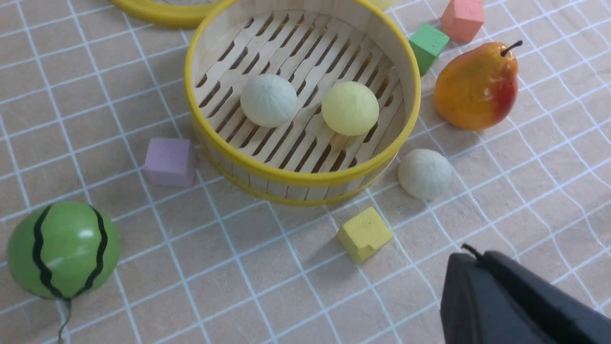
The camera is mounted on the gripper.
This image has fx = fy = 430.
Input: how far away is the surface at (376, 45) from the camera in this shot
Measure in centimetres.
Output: It's 46.1 cm away.
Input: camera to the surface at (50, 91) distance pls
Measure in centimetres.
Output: 42.5 cm.
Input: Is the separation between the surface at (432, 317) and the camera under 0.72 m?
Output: Yes.
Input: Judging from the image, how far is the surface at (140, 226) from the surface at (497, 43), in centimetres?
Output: They're about 37.2 cm apart.
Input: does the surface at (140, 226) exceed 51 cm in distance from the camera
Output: No.
